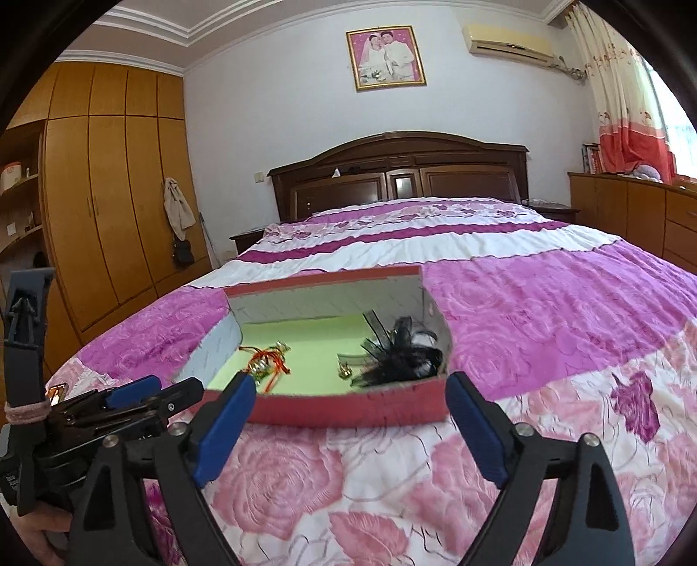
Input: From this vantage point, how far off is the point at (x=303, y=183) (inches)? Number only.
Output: 75
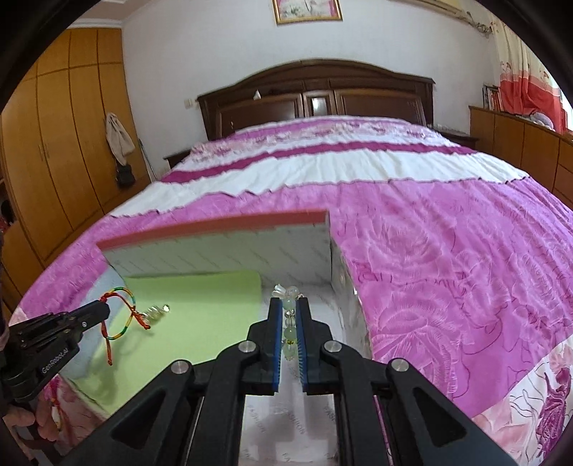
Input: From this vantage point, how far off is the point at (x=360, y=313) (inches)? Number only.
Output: 5
